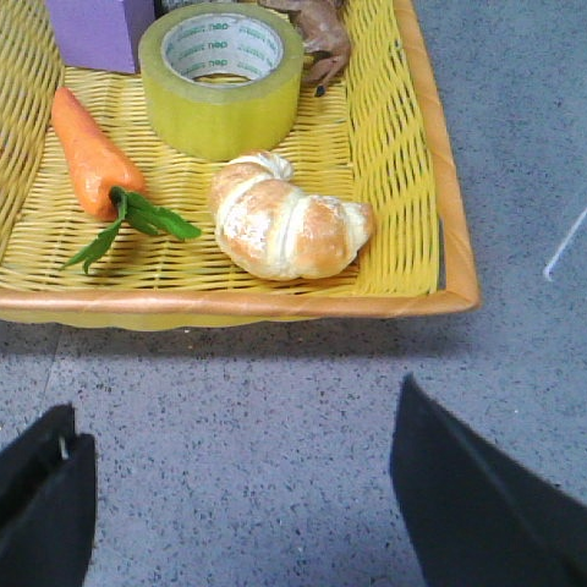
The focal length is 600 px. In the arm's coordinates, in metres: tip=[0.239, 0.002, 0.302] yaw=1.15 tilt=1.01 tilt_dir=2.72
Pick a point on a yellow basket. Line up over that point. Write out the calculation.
Yellow basket: pixel (159, 300)
Spot straight below the gripper: below the image
Gap right in the image ≈ -0.036 m
Gap up in the image ≈ 0.109 m
Image right, in the arm's axes = (cos(yaw), sin(yaw)) = (cos(1.15), sin(1.15)) = (0.408, 0.913)
Image up, in the arm's axes = (-sin(yaw), cos(yaw)) = (-0.913, 0.408)
Move = gap right * image right + gap up * image up = -0.036 * (0.408, 0.913) + 0.109 * (-0.913, 0.408) = (-0.114, 0.012) m
Target = tip + move = (0.239, 0.002) + (-0.114, 0.012) = (0.125, 0.014) m
Distance to move = sqrt((-0.114)^2 + 0.012^2) = 0.115 m
Already lined up (within 0.02 m)? 0.115 >= 0.02, so no
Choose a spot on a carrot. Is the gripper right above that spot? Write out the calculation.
Carrot: pixel (91, 152)
Spot straight below the gripper: below the image
Gap right in the image ≈ -0.086 m
Gap up in the image ≈ 0.234 m
Image right, in the arm's axes = (cos(yaw), sin(yaw)) = (cos(1.15), sin(1.15)) = (0.408, 0.913)
Image up, in the arm's axes = (-sin(yaw), cos(yaw)) = (-0.913, 0.408)
Move = gap right * image right + gap up * image up = -0.086 * (0.408, 0.913) + 0.234 * (-0.913, 0.408) = (-0.249, 0.017) m
Target = tip + move = (0.239, 0.002) + (-0.249, 0.017) = (-0.010, 0.019) m
Distance to move = sqrt((-0.249)^2 + 0.017^2) = 0.250 m
Lined up (within 0.02 m)? 0.250 >= 0.02, so no
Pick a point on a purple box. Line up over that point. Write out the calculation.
Purple box: pixel (99, 27)
Spot straight below the gripper: below the image
Gap right in the image ≈ -0.094 m
Gap up in the image ≈ 0.362 m
Image right, in the arm's axes = (cos(yaw), sin(yaw)) = (cos(1.15), sin(1.15)) = (0.408, 0.913)
Image up, in the arm's axes = (-sin(yaw), cos(yaw)) = (-0.913, 0.408)
Move = gap right * image right + gap up * image up = -0.094 * (0.408, 0.913) + 0.362 * (-0.913, 0.408) = (-0.369, 0.062) m
Target = tip + move = (0.239, 0.002) + (-0.369, 0.062) = (-0.130, 0.064) m
Distance to move = sqrt((-0.369)^2 + 0.062^2) = 0.374 m
Already lined up (within 0.02 m)? 0.374 >= 0.02, so no
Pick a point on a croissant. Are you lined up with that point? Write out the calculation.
Croissant: pixel (286, 225)
Spot straight below the gripper: below the image
Gap right in the image ≈ 0.026 m
Gap up in the image ≈ 0.167 m
Image right, in the arm's axes = (cos(yaw), sin(yaw)) = (cos(1.15), sin(1.15)) = (0.408, 0.913)
Image up, in the arm's axes = (-sin(yaw), cos(yaw)) = (-0.913, 0.408)
Move = gap right * image right + gap up * image up = 0.026 * (0.408, 0.913) + 0.167 * (-0.913, 0.408) = (-0.142, 0.092) m
Target = tip + move = (0.239, 0.002) + (-0.142, 0.092) = (0.097, 0.094) m
Distance to move = sqrt((-0.142)^2 + 0.092^2) = 0.169 m
Lined up (within 0.02 m)? 0.169 >= 0.02, so no
